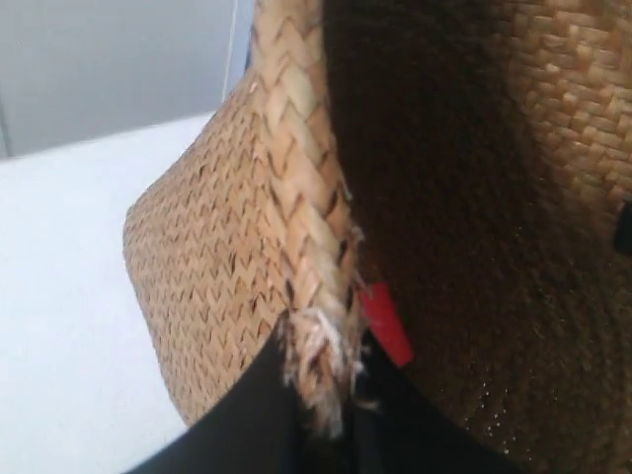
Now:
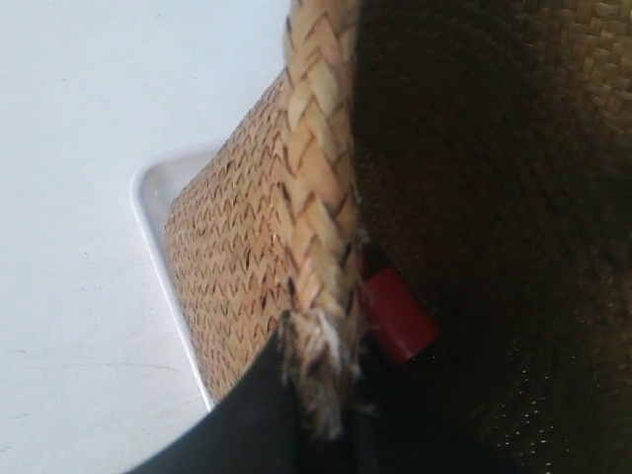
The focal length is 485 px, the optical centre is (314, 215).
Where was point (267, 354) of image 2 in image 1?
on the gripper
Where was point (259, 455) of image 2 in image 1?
on the gripper
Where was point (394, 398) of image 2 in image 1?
on the gripper
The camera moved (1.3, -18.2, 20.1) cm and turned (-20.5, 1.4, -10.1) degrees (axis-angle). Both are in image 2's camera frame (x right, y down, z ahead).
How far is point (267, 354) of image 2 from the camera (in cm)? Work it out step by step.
Same point in image 1: it moves with the camera, so can't triangulate
Depth: about 8.9 cm
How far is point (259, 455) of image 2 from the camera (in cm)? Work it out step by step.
Same point in image 1: it moves with the camera, so can't triangulate
Depth: about 6.2 cm
